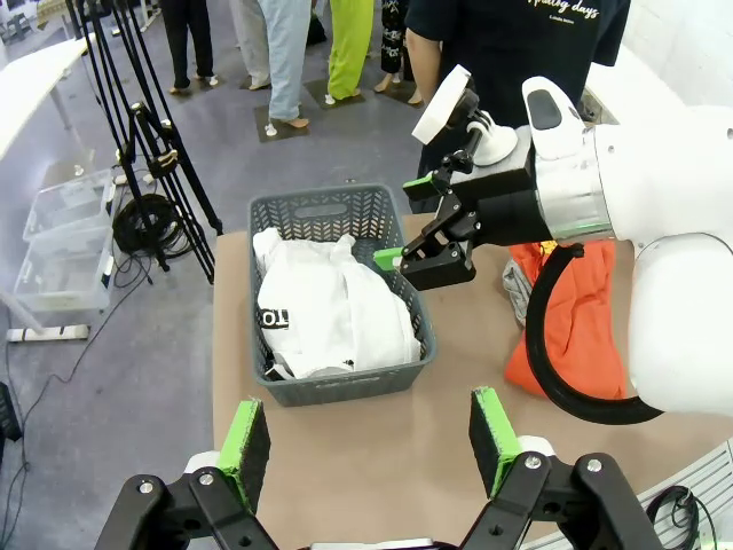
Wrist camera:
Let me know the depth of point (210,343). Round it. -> 154 cm.
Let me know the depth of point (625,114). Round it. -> 110 cm.
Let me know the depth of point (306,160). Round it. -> 215 cm.
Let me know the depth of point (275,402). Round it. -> 57 cm.
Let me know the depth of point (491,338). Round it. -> 64 cm.
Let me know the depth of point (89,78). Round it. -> 267 cm.
